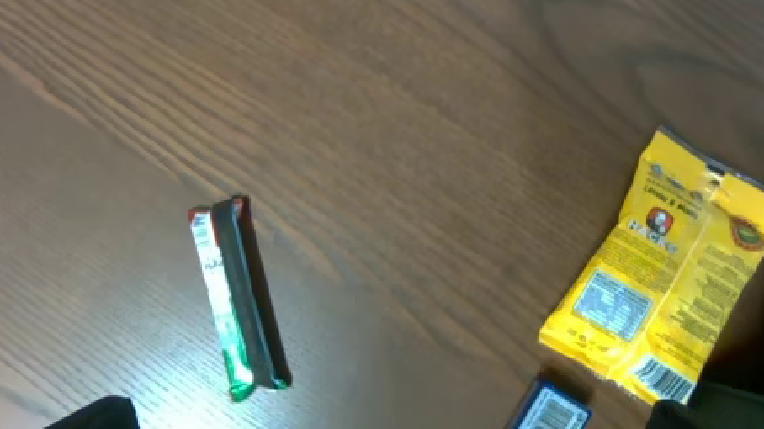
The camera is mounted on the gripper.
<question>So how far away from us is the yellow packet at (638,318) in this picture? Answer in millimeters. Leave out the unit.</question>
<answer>359</answer>
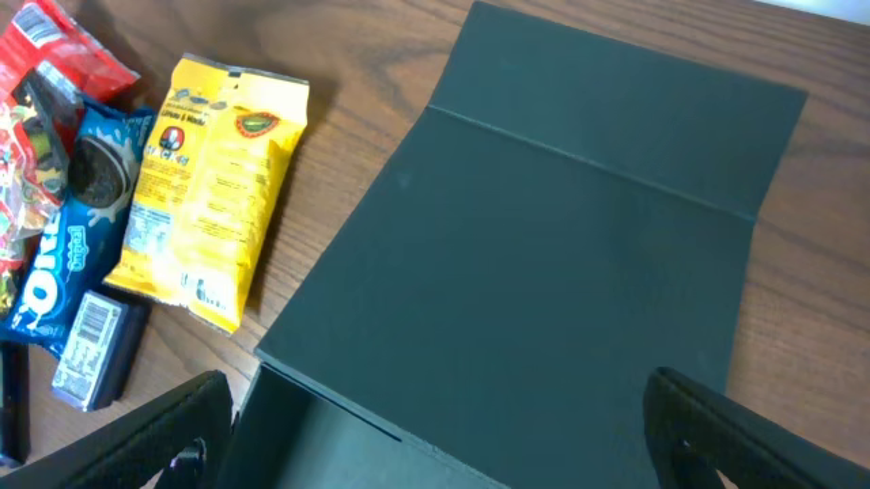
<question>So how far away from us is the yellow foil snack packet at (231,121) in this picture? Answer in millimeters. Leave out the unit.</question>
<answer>289</answer>
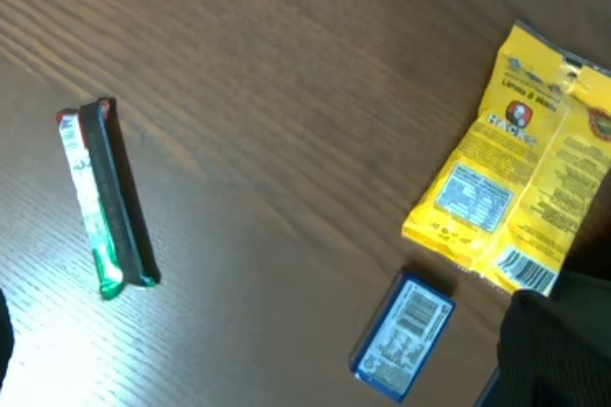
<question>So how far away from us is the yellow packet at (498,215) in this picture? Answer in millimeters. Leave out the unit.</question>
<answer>358</answer>
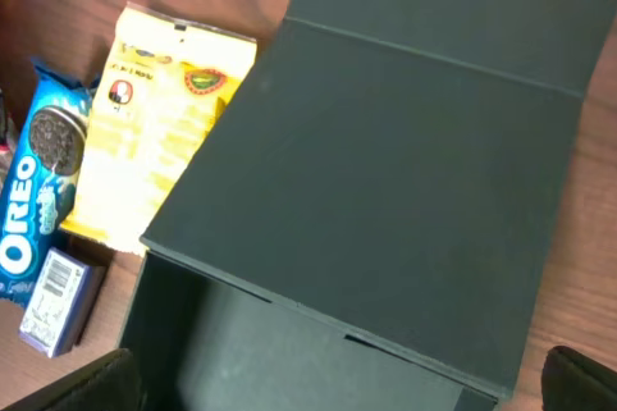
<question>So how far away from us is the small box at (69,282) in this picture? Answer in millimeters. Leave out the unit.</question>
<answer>307</answer>
